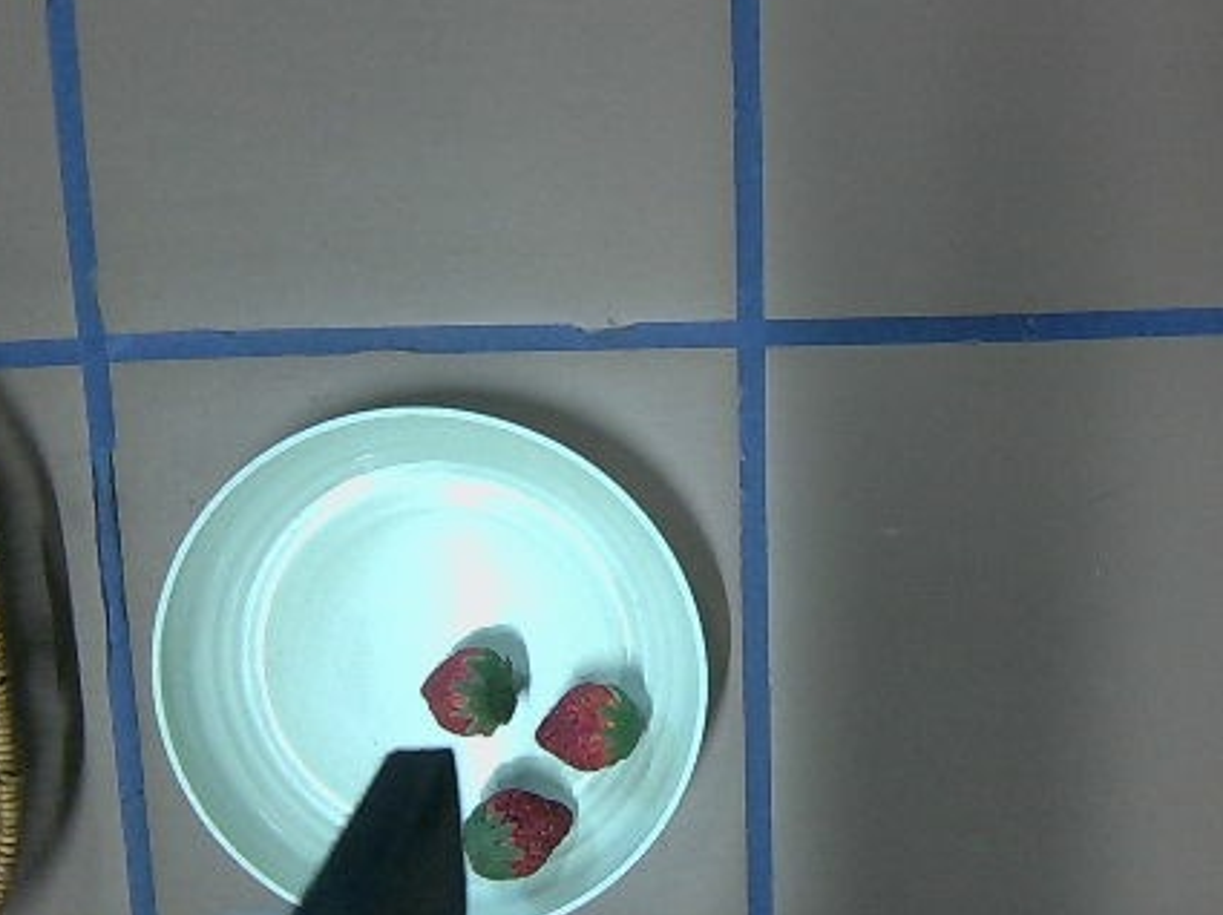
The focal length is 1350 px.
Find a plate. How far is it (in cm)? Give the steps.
Pixel: (343, 588)
Endpoints: (160, 611), (706, 724)
Size in pixels = sqrt((706 - 160)**2 + (724 - 611)**2) = 558 px
Actual size ~ 19.7 cm
Distance from the camera = focal length * actual size / size in pixels = 1350 * 19.7 / 558 = 47.7 cm
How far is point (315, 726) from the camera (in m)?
0.497
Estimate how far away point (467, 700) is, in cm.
46.4
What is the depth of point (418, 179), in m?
0.471
